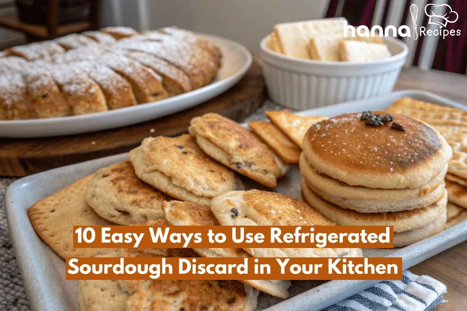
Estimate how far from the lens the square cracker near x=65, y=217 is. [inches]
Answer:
about 12.7in
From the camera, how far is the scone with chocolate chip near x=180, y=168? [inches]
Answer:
about 12.9in
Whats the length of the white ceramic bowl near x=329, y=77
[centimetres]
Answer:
about 12.8cm
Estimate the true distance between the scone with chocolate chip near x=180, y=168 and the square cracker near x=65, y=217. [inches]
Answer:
about 3.0in
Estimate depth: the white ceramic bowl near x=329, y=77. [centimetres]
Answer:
about 49.2cm
